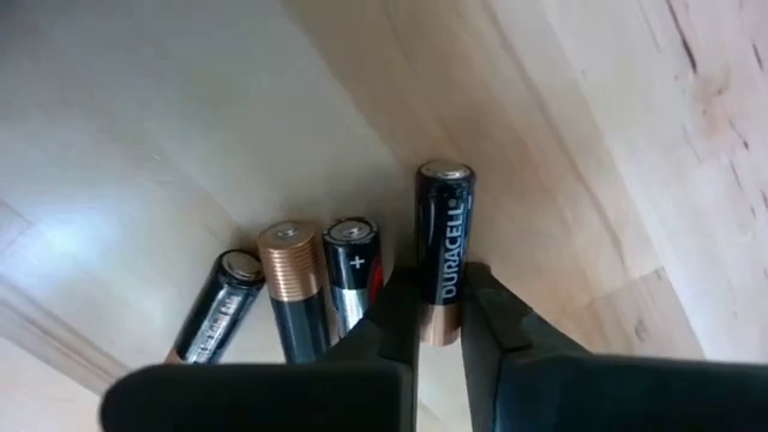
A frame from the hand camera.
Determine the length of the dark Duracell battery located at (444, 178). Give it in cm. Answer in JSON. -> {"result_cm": 4.5}
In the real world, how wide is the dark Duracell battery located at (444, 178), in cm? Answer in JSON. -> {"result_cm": 1.1}
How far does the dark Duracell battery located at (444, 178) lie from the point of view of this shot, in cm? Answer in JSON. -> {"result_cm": 8.1}
